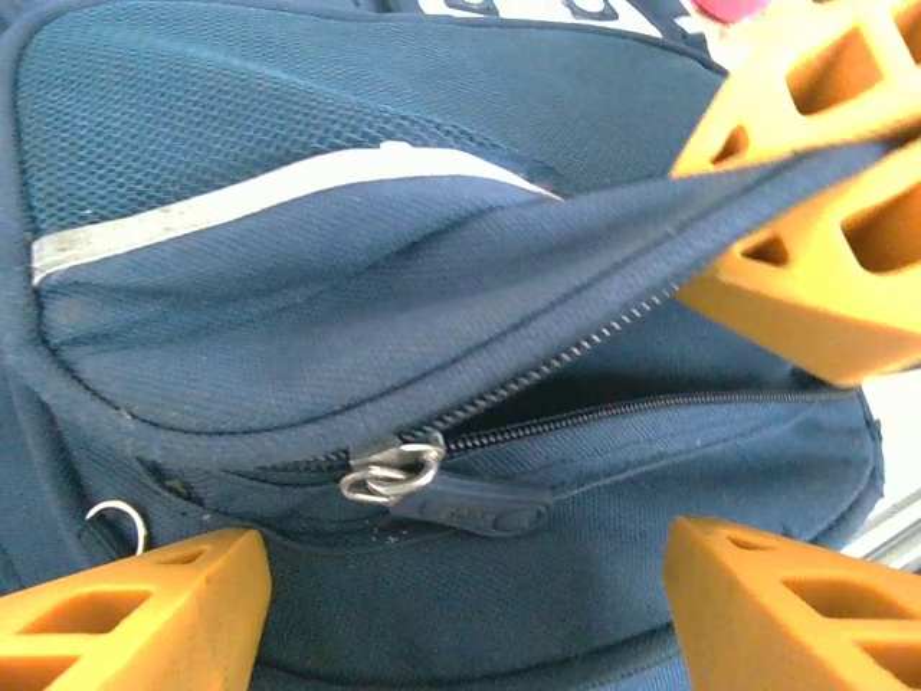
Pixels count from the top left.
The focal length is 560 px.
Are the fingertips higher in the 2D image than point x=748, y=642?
yes
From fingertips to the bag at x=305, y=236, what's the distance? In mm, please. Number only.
56
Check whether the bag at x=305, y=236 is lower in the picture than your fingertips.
no
